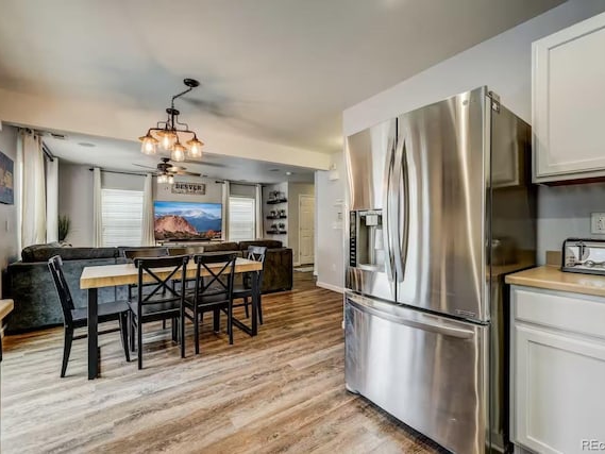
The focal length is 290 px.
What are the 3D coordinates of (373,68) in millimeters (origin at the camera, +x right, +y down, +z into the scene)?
(639, -1413, 2602)

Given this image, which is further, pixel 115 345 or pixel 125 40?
pixel 115 345

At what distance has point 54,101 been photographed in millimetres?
3334

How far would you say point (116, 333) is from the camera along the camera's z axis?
327 centimetres

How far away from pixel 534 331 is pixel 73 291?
14.4 feet

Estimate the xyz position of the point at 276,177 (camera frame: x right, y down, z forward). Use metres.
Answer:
(-0.64, -1.27, 7.51)

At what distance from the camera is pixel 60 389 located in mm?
2160

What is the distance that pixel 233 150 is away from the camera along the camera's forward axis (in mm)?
4536

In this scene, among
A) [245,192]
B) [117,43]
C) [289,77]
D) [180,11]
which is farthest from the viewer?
[245,192]

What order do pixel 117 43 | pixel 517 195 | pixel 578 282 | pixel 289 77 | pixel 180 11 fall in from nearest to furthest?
pixel 578 282 → pixel 517 195 → pixel 180 11 → pixel 117 43 → pixel 289 77

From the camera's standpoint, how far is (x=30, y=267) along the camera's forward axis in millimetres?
3252

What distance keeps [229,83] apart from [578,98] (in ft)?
8.80

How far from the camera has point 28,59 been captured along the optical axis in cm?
252

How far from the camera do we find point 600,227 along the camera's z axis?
1.60 m

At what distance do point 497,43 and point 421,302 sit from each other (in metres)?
2.02

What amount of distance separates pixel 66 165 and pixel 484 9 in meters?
7.69

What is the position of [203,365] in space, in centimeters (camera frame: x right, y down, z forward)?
(-84, 118, 253)

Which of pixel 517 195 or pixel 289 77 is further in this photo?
pixel 289 77

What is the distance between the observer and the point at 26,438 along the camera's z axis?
1.67 m

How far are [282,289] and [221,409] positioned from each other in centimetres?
327

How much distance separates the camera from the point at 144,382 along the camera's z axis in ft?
7.42

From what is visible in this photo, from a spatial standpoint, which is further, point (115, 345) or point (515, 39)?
point (115, 345)

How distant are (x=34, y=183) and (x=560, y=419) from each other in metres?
5.62
